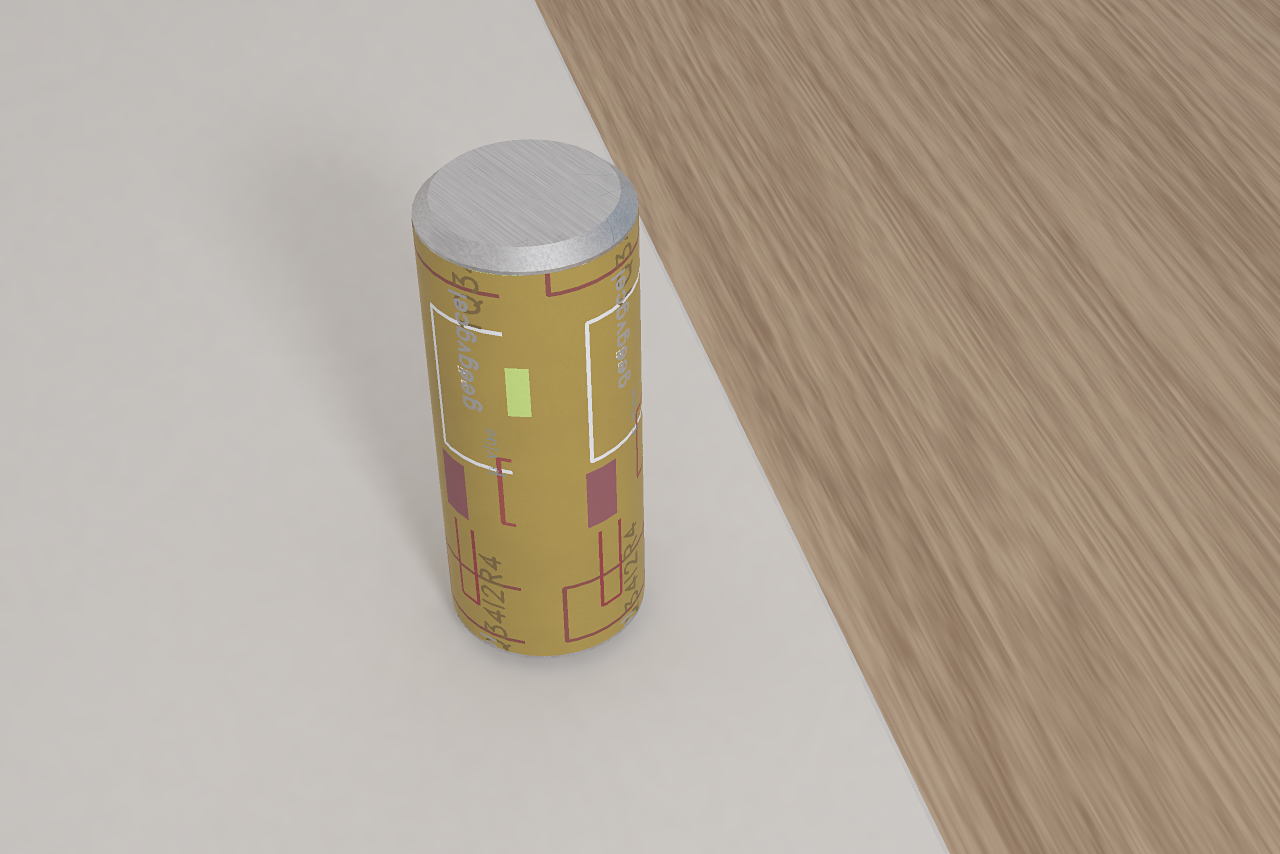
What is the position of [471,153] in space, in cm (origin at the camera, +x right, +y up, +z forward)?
(-4.0, 6.5, 46.6)

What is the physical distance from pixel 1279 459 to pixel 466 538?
45.87 inches

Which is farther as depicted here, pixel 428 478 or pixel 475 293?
pixel 428 478

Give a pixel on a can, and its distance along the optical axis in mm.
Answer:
(536, 391), 459 mm

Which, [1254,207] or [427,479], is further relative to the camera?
[1254,207]

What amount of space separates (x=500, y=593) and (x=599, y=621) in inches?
1.12

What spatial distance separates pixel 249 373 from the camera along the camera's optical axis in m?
0.618

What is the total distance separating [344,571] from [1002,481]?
103.1cm

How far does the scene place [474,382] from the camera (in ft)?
1.512

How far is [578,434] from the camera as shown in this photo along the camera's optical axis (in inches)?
18.52

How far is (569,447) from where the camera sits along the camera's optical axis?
1.548 feet

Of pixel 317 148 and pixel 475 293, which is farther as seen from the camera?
pixel 317 148

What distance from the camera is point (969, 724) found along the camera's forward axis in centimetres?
132.7

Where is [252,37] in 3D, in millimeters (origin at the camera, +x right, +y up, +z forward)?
(-155, 156, 782)

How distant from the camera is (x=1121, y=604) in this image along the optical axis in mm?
1412

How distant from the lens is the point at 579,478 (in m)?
0.480

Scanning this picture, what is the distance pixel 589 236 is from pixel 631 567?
0.359ft

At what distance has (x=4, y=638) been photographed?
53.1cm
